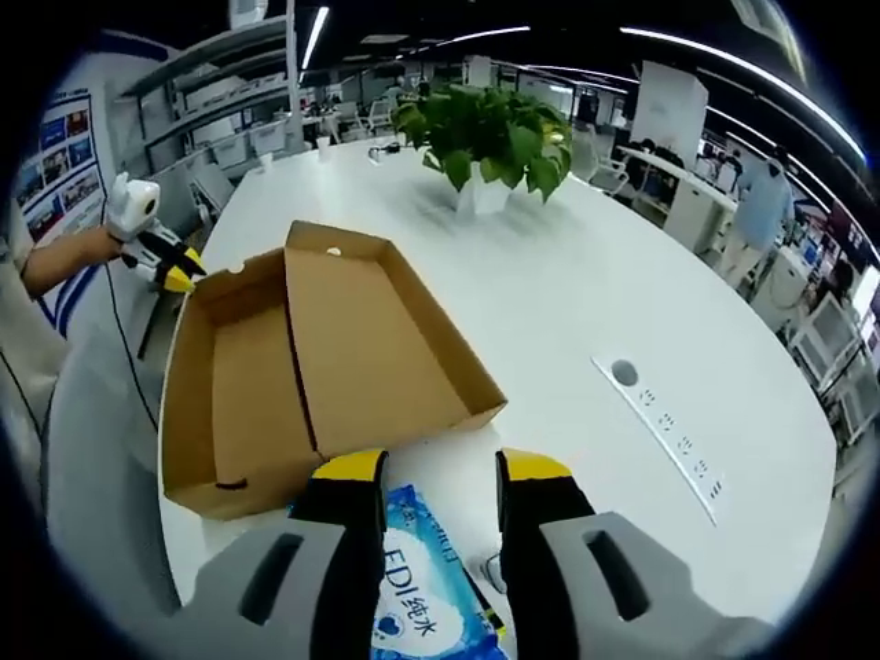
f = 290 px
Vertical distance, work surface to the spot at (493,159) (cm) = 15
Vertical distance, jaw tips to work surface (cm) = 13
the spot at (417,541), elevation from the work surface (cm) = 3
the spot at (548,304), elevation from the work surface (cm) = 0
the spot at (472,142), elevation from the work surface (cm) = 17
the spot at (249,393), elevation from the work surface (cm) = 0
